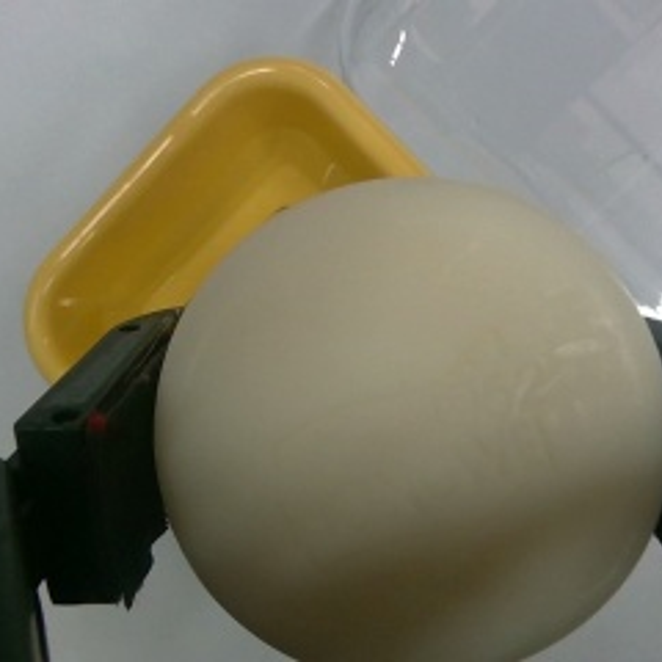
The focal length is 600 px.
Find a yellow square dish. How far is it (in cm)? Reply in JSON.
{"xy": [271, 139], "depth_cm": 14.7}
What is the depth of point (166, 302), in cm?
16.0
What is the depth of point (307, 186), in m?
0.154
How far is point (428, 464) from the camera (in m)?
0.067
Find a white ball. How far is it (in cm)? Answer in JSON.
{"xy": [415, 420], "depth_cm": 6.7}
